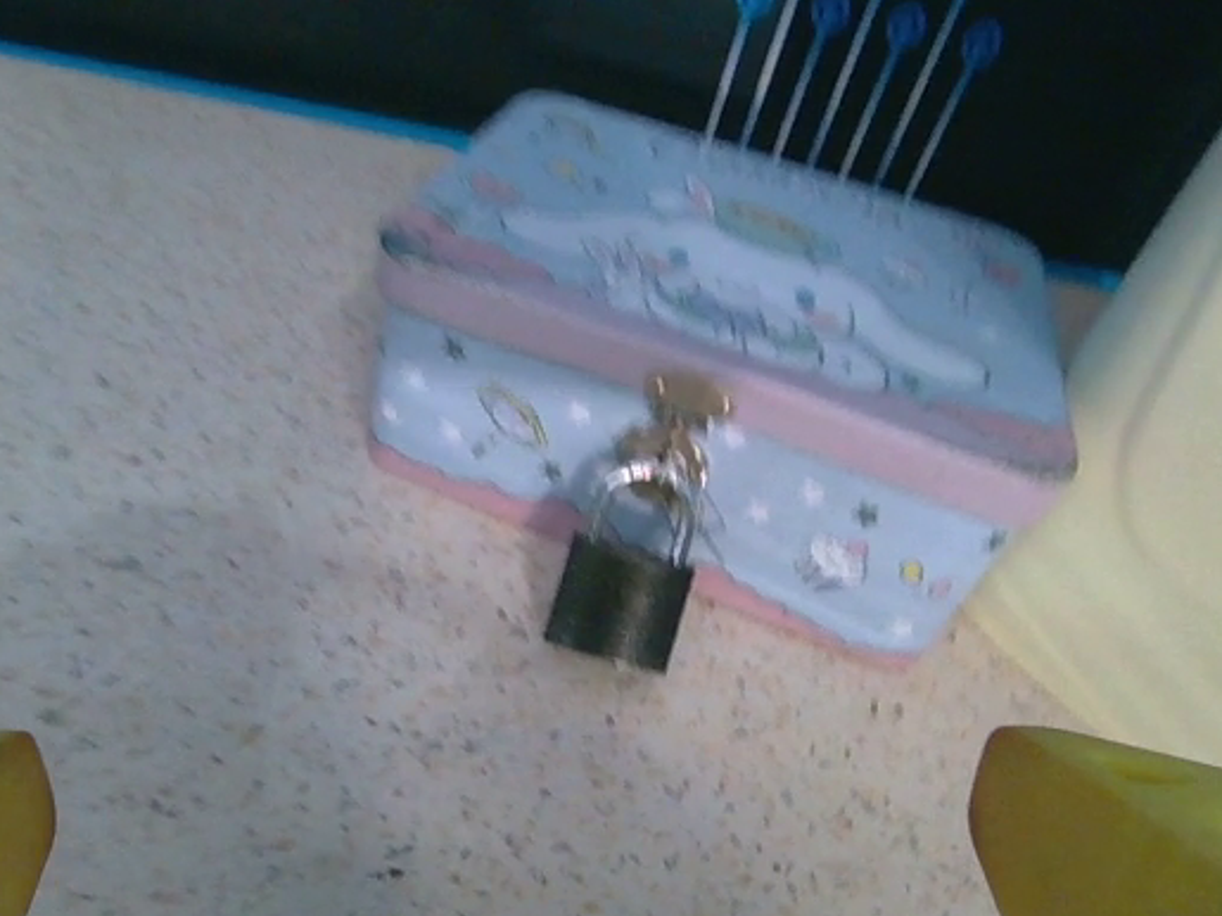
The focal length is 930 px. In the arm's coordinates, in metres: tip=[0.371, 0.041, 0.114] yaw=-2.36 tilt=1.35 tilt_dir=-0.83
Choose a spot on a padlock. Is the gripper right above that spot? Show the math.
Padlock: at (620, 596)
Going straight down, the gripper lands: below the image
Offset right in the image ≈ 0.043 m
Offset up in the image ≈ 0.101 m
Image right, in the arm's axes = (cos(yaw), sin(yaw)) = (cos(-2.36), sin(-2.36)) = (-0.710, -0.704)
Image up, in the arm's axes = (-sin(yaw), cos(yaw)) = (0.704, -0.710)
Move = offset right × image right + offset up × image up = 0.043 × (-0.710, -0.704) + 0.101 × (0.704, -0.710) = (0.041, -0.102) m
New position = tip + move = (0.371, 0.041) + (0.041, -0.102) = (0.412, -0.061) m
Distance to move = √(0.041² + (-0.102)²) = 0.110 m
Lined up (within 0.02 m)? 0.110 ≥ 0.02, so no
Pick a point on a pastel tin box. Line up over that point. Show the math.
Pastel tin box: at (729, 366)
Going straight down, the gripper lands: below the image
Offset right in the image ≈ 0.058 m
Offset up in the image ≈ 0.128 m
Image right, in the arm's axes = (cos(yaw), sin(yaw)) = (cos(-2.36), sin(-2.36)) = (-0.710, -0.704)
Image up, in the arm's axes = (-sin(yaw), cos(yaw)) = (0.704, -0.710)
Move = offset right × image right + offset up × image up = 0.058 × (-0.710, -0.704) + 0.128 × (0.704, -0.710) = (0.049, -0.132) m
New position = tip + move = (0.371, 0.041) + (0.049, -0.132) = (0.420, -0.091) m
Distance to move = √(0.049² + (-0.132)²) = 0.141 m
Lined up to begin with (within 0.02 m)? 0.141 ≥ 0.02, so no
